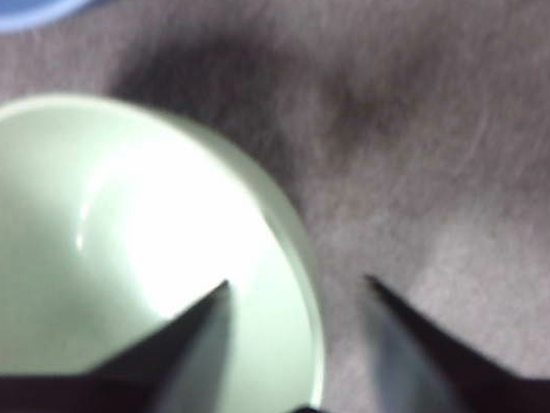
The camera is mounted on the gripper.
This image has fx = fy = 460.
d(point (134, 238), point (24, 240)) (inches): 1.6
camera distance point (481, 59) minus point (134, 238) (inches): -2.4
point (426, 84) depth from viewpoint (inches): 5.7
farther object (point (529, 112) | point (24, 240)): point (24, 240)
